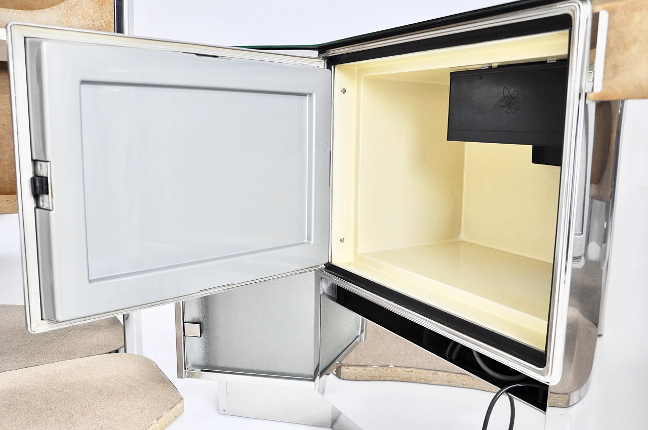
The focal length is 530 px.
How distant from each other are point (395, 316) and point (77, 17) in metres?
1.50

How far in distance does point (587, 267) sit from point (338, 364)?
85 cm

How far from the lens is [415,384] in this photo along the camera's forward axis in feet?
4.10

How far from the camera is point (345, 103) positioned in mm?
1342

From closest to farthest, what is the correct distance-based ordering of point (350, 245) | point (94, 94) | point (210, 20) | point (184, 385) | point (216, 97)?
1. point (94, 94)
2. point (216, 97)
3. point (350, 245)
4. point (184, 385)
5. point (210, 20)

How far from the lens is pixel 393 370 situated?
131 centimetres

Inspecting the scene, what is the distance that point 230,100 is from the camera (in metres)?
1.09

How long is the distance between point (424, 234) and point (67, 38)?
110cm

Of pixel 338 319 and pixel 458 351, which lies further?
pixel 338 319

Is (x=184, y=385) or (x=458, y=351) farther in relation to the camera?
(x=184, y=385)

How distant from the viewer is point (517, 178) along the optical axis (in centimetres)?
154

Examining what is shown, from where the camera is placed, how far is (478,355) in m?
1.03

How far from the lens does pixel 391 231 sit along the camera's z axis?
1514 mm

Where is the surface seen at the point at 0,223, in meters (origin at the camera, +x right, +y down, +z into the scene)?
(-1.26, 0.03, 2.05)

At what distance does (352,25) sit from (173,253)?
1543 millimetres

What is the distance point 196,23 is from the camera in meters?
2.46

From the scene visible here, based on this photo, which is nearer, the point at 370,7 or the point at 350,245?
the point at 350,245

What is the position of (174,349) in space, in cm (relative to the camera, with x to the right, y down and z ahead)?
(-64, 58, 227)

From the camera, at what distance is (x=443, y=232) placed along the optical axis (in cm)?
167

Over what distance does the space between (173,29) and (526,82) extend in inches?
74.9

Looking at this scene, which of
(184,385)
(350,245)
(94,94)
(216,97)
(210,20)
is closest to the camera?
(94,94)

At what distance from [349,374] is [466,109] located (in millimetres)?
780

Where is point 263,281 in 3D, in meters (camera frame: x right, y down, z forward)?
(-0.14, 0.15, 1.20)
